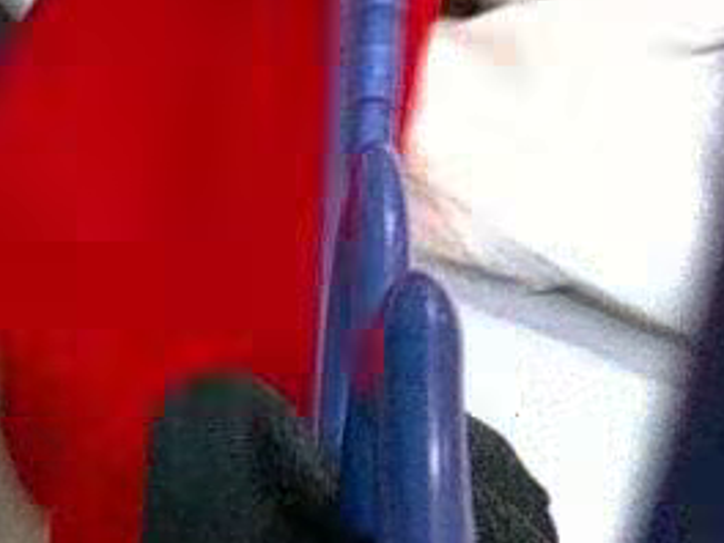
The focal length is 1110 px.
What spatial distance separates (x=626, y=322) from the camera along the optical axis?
373mm

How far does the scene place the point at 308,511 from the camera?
0.072 metres

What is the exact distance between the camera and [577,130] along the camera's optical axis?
1.264 ft

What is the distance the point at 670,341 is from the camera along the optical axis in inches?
14.50

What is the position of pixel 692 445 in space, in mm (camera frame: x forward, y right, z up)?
(68, 20, -11)

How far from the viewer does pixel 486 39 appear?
402mm

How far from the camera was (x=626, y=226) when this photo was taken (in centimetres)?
37.1

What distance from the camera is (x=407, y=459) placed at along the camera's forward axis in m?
0.072

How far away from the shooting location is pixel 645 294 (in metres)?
0.362

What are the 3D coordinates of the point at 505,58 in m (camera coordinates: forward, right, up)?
(0.398, 0.049, 0.072)

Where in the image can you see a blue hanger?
(385,303)
